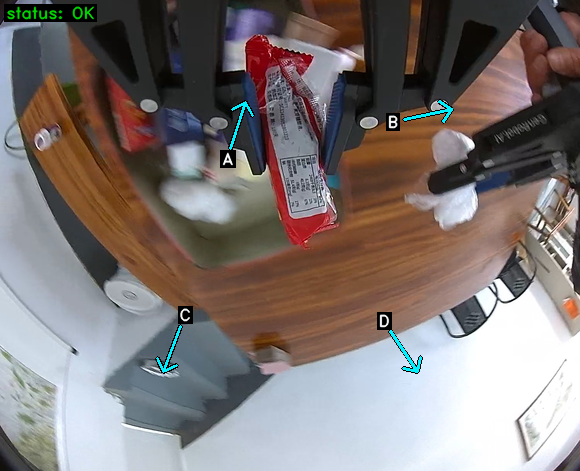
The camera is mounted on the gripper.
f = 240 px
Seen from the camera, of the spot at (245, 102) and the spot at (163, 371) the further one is the spot at (163, 371).
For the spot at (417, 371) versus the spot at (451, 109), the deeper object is the spot at (417, 371).
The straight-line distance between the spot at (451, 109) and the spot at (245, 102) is 12.1 inches.
